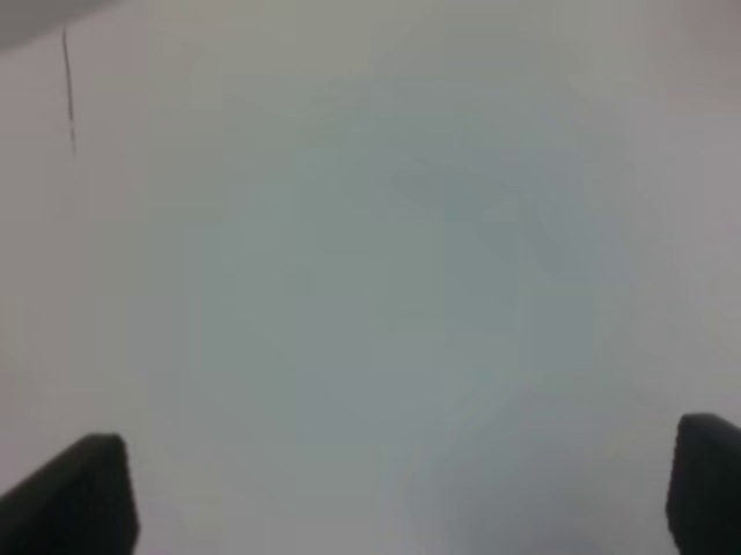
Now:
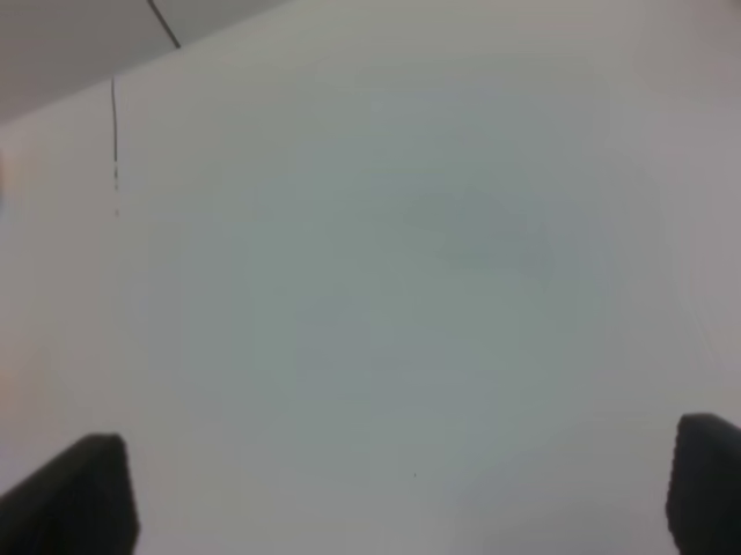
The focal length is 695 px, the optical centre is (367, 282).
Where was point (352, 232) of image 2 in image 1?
[327, 188]
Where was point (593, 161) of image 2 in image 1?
[578, 112]
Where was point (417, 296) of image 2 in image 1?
[395, 257]
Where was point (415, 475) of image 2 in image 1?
[394, 444]
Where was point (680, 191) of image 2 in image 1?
[668, 145]
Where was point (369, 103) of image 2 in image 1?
[343, 46]
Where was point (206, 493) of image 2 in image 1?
[180, 464]
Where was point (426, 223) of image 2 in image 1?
[404, 179]
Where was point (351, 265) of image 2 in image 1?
[326, 223]
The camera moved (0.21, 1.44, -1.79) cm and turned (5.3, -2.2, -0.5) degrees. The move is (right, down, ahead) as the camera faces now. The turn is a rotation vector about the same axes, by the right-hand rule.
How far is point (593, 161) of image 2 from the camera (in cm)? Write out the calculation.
In image 1: (578, 112)
Lens distortion: small
Corrected for the turn = (578, 112) rotated by (-5.3, 2.2, 0.5) degrees = (605, 179)
Parallax in y = 179 − 161 = 18 px
Pixels from centre = 179 − 282 = -103 px
Depth = (focal length × move down − pixels from centre × move ahead) / parallax = (695 × 1.44 − (-103) × (-1.79)) / 18 = (1000.8 − 184.37) / 18 = 816.43 / 18 = 45.4 cm
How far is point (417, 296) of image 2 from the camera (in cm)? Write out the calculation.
In image 1: (395, 257)
Lens distortion: small
Corrected for the turn = (395, 257) rotated by (-5.3, 2.2, 0.5) degrees = (422, 322)
Parallax in y = 322 − 296 = 26 px
Pixels from centre = 322 − 282 = 40 px
Depth = (focal length × move down − pixels from centre × move ahead) / parallax = (695 × 1.44 − 40 × (-1.79)) / 26 = (1000.8 − (-71.6)) / 26 = 1072.4 / 26 = 41.2 cm
